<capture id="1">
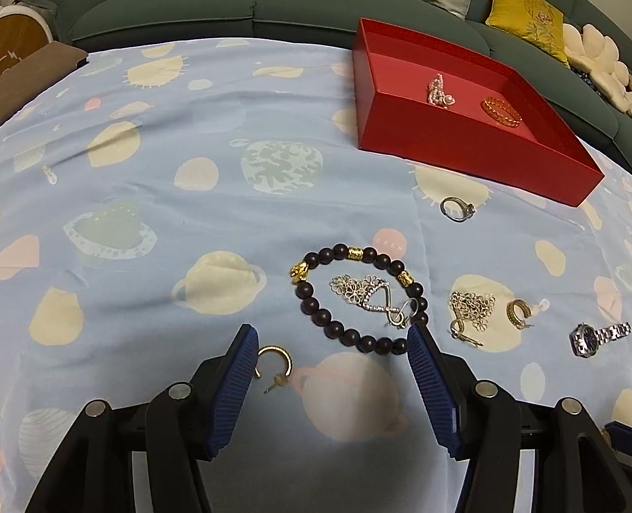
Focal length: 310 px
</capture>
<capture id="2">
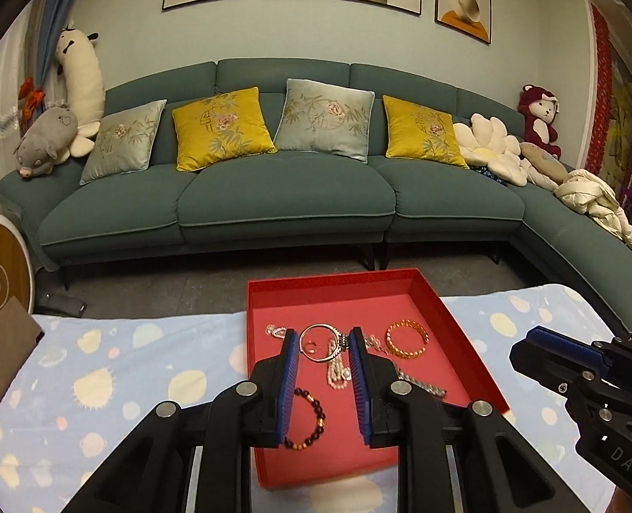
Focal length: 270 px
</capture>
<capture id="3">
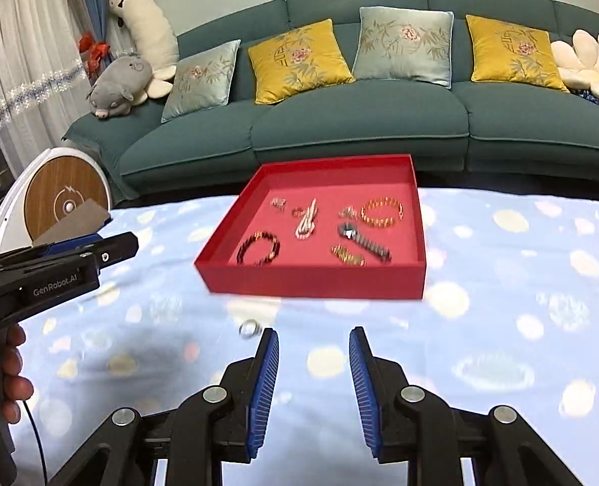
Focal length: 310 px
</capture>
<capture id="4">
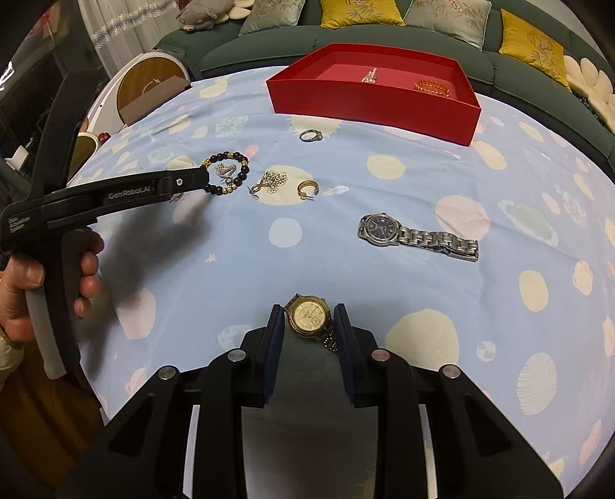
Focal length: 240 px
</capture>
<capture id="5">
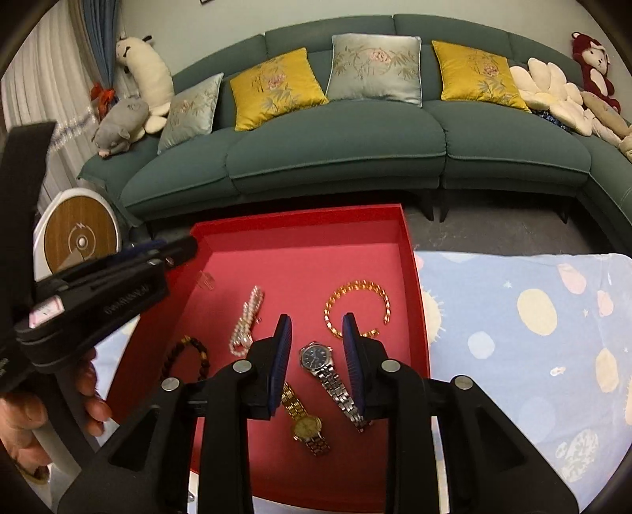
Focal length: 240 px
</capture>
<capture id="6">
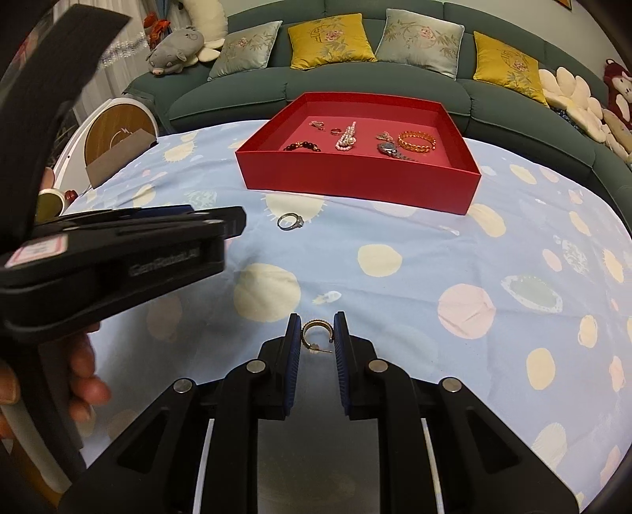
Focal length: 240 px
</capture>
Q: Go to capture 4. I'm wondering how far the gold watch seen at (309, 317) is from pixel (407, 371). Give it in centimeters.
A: 6.3
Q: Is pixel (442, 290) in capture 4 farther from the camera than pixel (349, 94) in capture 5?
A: No
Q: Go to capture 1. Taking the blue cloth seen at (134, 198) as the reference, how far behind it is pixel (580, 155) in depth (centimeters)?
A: 5.1
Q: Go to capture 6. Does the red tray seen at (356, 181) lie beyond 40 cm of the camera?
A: No
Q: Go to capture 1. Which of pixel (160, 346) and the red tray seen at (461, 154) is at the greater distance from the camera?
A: red tray seen at (461, 154)
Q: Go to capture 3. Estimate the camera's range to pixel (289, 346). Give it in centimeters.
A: 27.3
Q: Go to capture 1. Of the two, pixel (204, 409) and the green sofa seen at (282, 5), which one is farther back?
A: green sofa seen at (282, 5)
